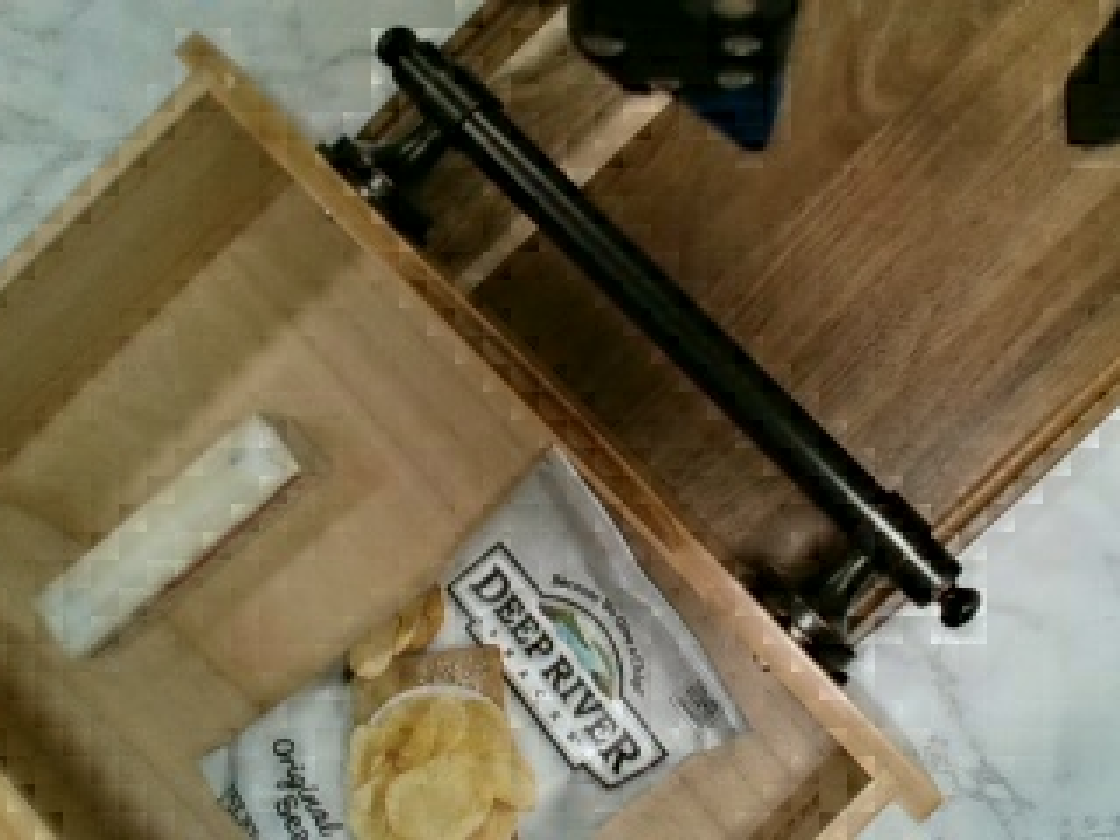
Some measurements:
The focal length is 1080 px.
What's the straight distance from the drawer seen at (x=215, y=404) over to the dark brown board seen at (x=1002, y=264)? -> 339 mm
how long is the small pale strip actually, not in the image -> 116 mm
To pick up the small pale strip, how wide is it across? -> 32 mm
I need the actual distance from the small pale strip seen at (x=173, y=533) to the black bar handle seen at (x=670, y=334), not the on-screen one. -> 211 mm
